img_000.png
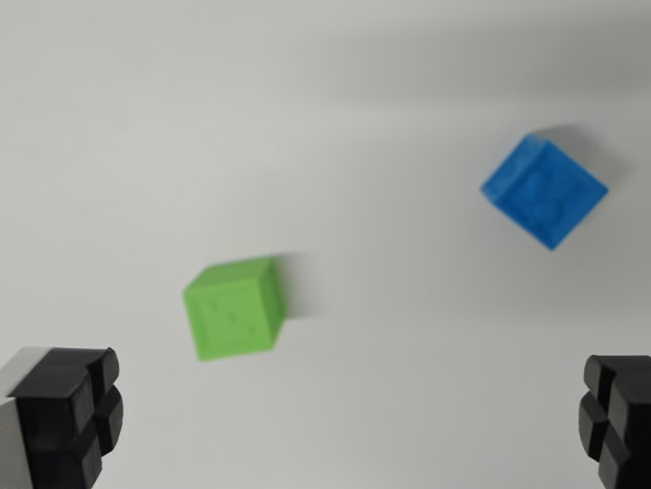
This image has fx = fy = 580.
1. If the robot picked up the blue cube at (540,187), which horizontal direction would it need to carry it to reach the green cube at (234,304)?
left
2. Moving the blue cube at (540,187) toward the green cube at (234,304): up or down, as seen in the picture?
down
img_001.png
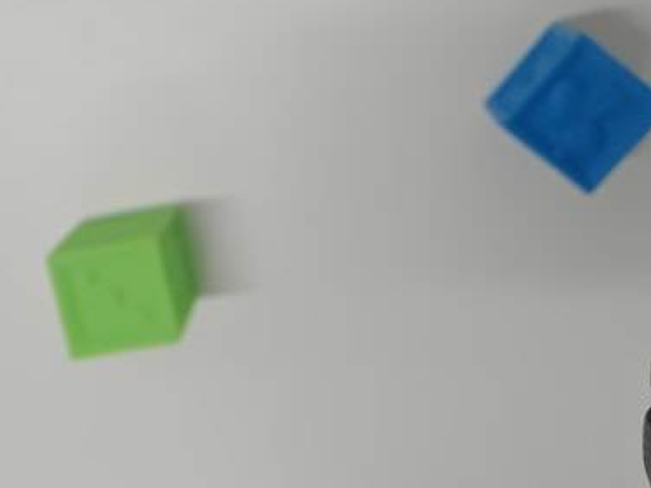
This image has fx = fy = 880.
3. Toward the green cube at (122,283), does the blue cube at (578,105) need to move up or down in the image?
down
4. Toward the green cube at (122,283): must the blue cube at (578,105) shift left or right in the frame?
left
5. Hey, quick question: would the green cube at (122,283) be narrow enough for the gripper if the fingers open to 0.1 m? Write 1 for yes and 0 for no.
1
